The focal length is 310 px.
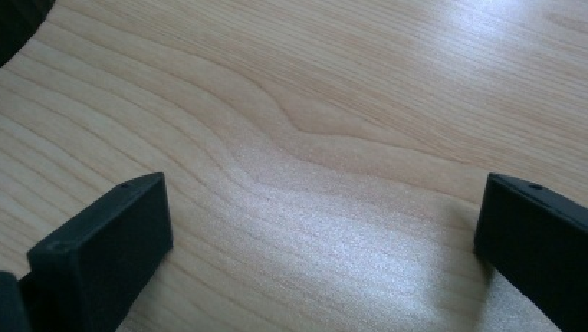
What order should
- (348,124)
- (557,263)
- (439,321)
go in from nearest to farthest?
(557,263)
(439,321)
(348,124)

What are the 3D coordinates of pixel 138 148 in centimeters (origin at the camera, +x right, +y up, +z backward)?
(-5.5, 0.6, -11.1)

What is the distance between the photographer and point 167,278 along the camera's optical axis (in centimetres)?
9.2

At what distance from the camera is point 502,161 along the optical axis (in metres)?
0.109

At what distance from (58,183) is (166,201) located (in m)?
0.052

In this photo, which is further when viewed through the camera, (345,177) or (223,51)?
(223,51)

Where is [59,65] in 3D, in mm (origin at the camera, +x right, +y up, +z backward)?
(-98, 42, -129)

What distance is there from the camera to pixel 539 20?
139 mm

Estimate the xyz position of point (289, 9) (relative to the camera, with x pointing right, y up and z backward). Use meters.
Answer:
(-0.002, 0.072, -0.144)

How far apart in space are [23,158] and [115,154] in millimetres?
32

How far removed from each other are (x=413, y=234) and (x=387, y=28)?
9.2 cm

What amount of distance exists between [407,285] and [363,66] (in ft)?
0.276

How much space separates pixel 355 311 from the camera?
0.088m

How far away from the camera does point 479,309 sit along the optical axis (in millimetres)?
88

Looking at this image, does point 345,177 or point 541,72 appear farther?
point 541,72

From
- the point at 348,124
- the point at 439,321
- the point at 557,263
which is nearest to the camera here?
the point at 557,263

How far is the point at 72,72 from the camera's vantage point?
0.127 metres

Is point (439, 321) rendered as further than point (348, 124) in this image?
No

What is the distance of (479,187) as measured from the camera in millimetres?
104

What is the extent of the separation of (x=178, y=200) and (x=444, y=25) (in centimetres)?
13.3

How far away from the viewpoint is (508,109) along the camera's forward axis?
4.65 inches

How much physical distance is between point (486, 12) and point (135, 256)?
16.9cm

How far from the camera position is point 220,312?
0.088 meters
